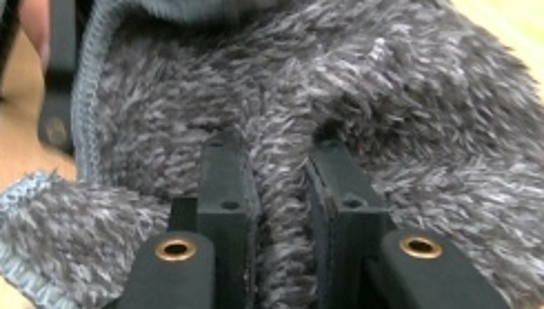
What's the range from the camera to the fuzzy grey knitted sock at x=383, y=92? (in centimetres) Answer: About 9.6 centimetres from the camera.
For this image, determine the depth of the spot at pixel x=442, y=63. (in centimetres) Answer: It's 9.8 centimetres away.
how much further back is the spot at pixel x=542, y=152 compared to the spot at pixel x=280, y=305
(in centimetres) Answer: 2.1 centimetres farther.
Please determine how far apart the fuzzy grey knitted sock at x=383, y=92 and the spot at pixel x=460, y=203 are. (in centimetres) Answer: I get 2.7 centimetres.
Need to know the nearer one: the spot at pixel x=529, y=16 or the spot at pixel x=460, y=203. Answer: the spot at pixel x=460, y=203
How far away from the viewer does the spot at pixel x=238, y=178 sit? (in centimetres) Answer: It's 8.3 centimetres away.
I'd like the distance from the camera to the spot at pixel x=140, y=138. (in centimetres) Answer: Close to 9.6 centimetres.
